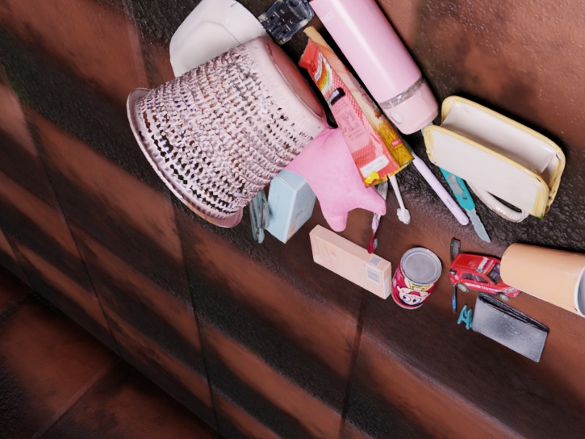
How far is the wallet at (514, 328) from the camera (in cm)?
114.9
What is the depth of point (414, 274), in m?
1.134
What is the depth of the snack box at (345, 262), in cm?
129.4
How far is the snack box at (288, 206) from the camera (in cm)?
121.5
